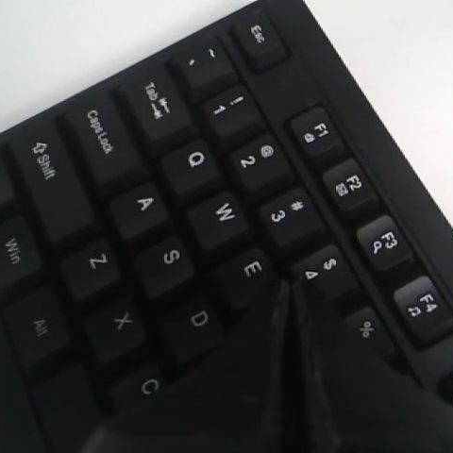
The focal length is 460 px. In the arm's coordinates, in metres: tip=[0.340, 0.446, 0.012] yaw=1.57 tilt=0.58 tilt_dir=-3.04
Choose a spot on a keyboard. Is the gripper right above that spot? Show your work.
Keyboard: pixel (229, 165)
Spot straight below the gripper: (290, 337)
Gap right in the picture ≈ -0.018 m
Gap up in the picture ≈ 0.048 m
Picture right, in the arm's axes = (cos(yaw), sin(yaw)) = (cos(1.57), sin(1.57)) = (0.001, 1.000)
Picture up, in the arm's axes = (-sin(yaw), cos(yaw)) = (-1.000, 0.001)
Move = gap right · picture right + gap up · picture up = -0.018 · (0.001, 1.000) + 0.048 · (-1.000, 0.001) = (-0.048, -0.018) m
New position = tip + move = (0.340, 0.446) + (-0.048, -0.018) = (0.292, 0.428) m
Length of the move = √((-0.048)² + (-0.018)²) = 0.051 m
Lined up (within 0.02 m)? 0.051 ≥ 0.02, so no
